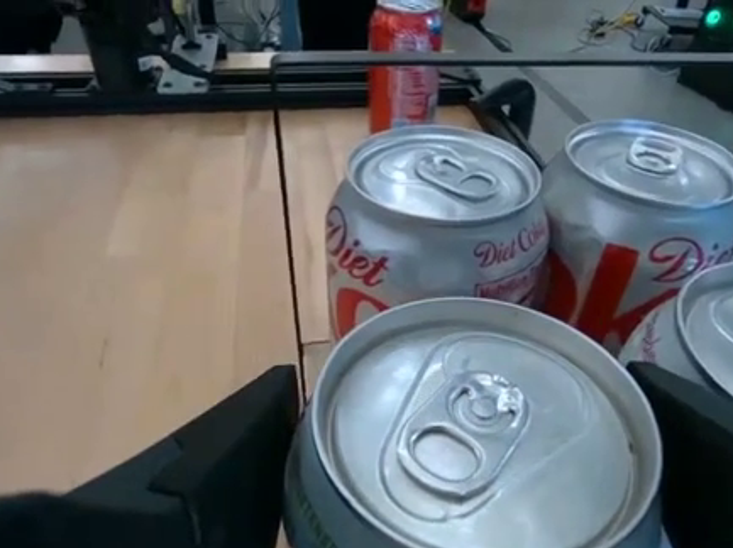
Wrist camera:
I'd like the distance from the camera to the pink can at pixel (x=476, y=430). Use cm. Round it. 8 cm
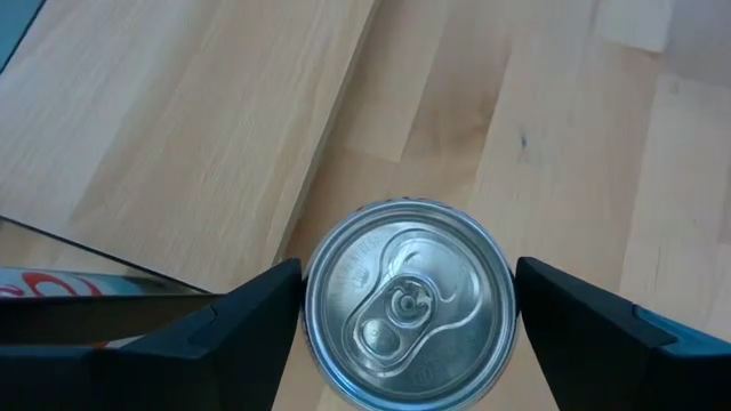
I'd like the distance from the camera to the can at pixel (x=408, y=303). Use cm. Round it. 10 cm
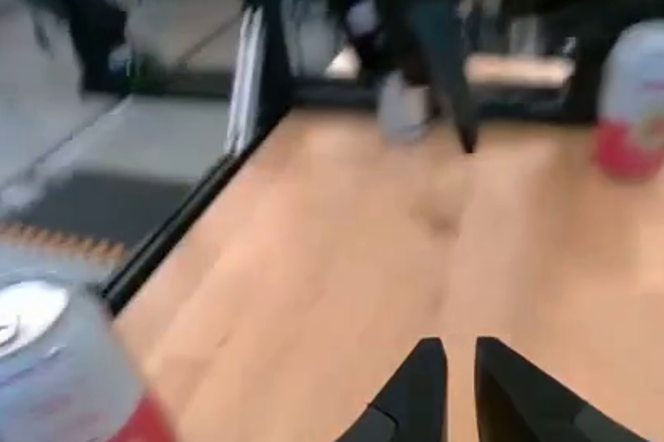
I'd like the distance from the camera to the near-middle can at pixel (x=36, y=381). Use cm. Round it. 21 cm
